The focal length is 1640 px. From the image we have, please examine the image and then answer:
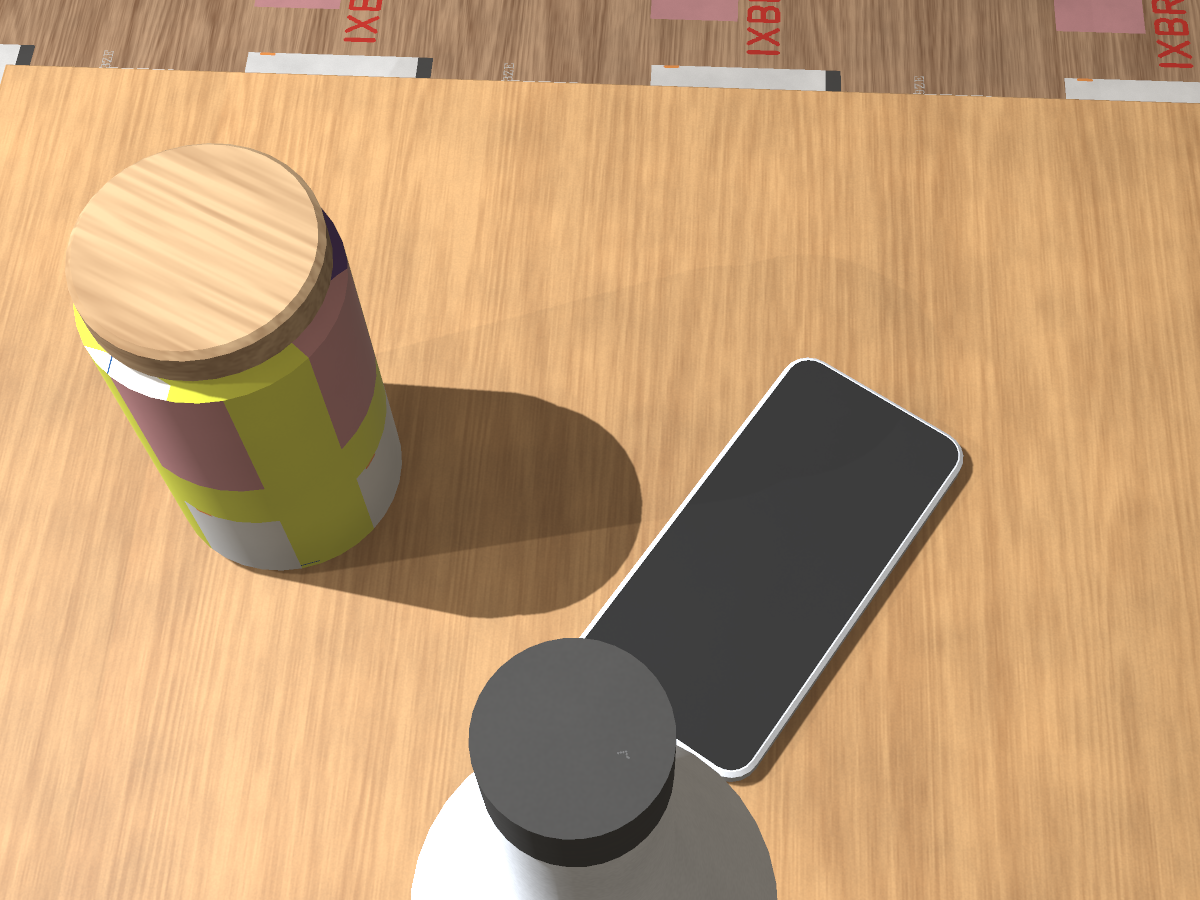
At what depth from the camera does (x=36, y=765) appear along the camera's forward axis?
0.55 meters

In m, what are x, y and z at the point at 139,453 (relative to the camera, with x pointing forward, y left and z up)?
(0.599, 0.168, -0.001)

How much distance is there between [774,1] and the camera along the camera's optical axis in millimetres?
1499

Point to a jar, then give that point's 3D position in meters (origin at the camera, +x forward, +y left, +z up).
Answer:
(238,351), at (0.450, 0.099, 0.027)

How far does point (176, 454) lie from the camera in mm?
498

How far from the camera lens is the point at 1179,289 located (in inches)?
24.45

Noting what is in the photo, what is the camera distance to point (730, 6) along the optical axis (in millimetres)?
1498

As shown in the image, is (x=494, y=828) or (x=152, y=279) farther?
(x=152, y=279)

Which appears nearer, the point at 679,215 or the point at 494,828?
the point at 494,828

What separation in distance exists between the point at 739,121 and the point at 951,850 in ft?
0.98

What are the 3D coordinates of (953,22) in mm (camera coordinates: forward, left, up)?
(1483, -319, 386)

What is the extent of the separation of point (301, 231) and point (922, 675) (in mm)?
254

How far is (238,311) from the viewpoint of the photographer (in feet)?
1.49

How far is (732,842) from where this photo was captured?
323mm

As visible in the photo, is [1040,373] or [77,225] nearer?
[77,225]

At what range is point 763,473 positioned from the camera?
581 mm

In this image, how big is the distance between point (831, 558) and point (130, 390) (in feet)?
0.79

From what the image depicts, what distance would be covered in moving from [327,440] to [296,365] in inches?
1.84
